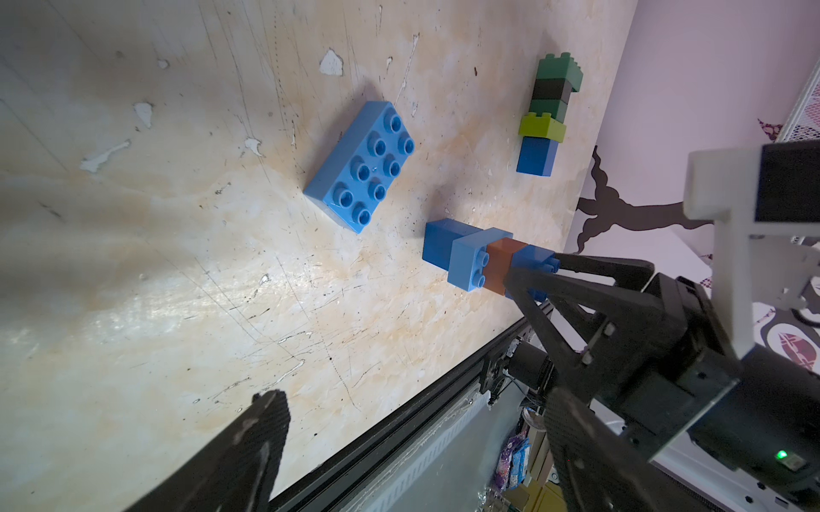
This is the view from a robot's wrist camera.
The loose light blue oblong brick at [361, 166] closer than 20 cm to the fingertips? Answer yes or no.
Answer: yes
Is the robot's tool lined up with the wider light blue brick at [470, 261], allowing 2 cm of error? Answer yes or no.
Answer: no
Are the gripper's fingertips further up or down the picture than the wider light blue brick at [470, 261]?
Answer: down
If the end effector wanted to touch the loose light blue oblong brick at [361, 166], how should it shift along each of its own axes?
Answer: 2.6 cm left, 5.5 cm up and 8.8 cm forward
